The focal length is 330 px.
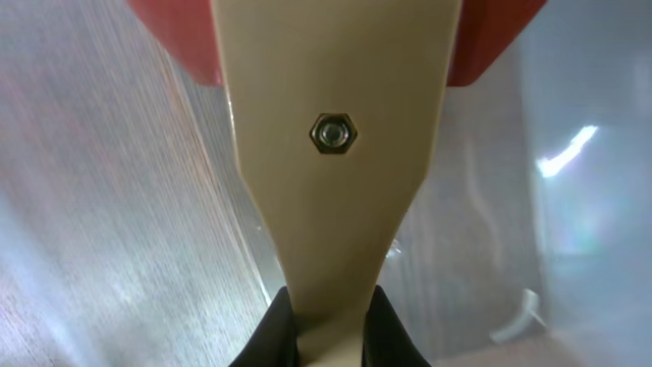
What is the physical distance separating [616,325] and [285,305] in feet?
0.746

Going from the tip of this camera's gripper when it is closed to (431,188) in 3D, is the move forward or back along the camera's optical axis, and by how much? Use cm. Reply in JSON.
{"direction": "forward", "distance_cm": 8.0}

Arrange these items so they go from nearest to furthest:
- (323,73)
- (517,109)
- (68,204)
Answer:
(323,73) < (517,109) < (68,204)

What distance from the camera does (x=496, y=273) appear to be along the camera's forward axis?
0.619ft

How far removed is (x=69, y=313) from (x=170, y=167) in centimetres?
12.3

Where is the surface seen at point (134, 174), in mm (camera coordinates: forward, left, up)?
(178, 102, 4)

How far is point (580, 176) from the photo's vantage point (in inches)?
6.73

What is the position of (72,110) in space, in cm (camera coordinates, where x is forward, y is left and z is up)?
(16.9, 12.9, 3.7)

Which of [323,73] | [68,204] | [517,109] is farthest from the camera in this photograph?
[68,204]

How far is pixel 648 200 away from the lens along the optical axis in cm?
17.4

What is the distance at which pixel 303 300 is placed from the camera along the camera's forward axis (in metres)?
0.072

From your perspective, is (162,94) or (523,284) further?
(523,284)

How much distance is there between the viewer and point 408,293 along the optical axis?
0.194 m

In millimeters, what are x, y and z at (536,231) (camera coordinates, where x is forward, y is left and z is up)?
(180, -117, -27)

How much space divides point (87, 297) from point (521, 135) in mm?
265

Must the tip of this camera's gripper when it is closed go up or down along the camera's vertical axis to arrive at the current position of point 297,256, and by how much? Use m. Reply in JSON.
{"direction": "up", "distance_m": 0.020}

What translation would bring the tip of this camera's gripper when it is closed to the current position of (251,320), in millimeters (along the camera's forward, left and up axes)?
(108, 44, -50)

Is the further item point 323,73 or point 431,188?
point 431,188

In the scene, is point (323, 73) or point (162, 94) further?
point (162, 94)

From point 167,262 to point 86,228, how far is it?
0.163 ft

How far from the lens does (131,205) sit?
0.601 ft

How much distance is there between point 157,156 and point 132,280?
3.18 inches

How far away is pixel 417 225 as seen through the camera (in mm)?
181

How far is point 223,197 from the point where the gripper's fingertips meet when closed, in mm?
104

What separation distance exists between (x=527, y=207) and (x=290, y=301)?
0.153 m

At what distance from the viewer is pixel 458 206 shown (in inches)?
6.99

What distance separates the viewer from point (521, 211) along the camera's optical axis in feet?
0.582
